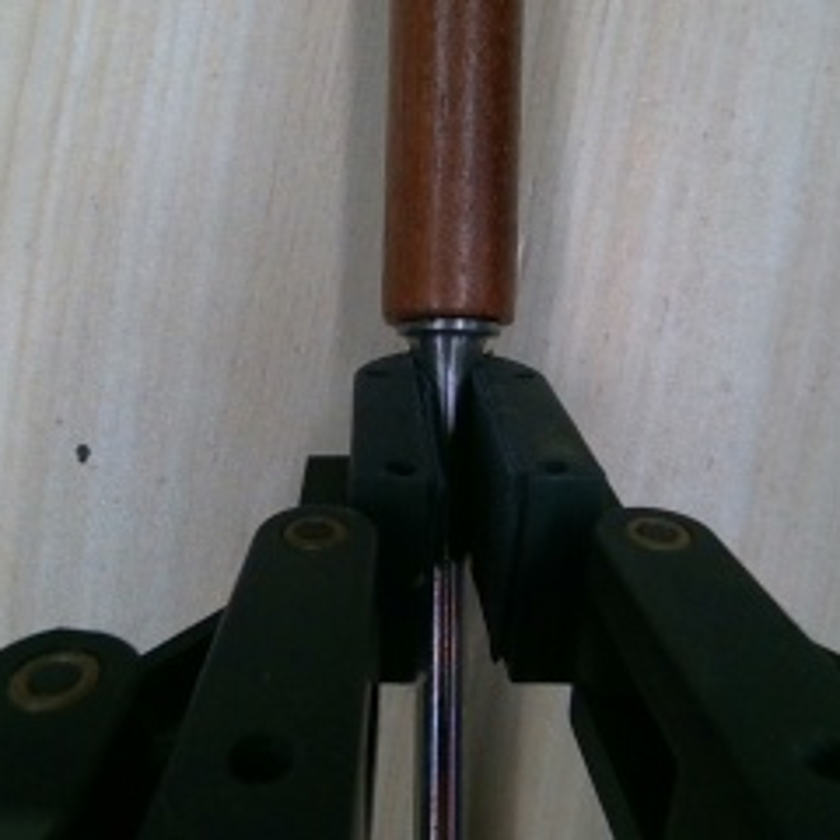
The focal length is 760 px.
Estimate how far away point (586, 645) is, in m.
0.08
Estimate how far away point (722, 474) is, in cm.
11.6
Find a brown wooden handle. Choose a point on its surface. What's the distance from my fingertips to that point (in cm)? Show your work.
Where the fingertips would meet: at (460, 433), depth ≈ 11.2 cm
Brown wooden handle: at (456, 36), depth ≈ 9.1 cm
Forward = object depth - fingertip depth = 9.1 - 11.2 = -2.1 cm
Right of the fingertips ≈ -0.2 cm
Down from the fingertips ≈ -4.8 cm
Distance = √(forward² + right² + down²) = √((-2.1)² + (-0.2)² + (-4.8)²) = 5.2 cm
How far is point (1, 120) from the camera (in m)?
0.12
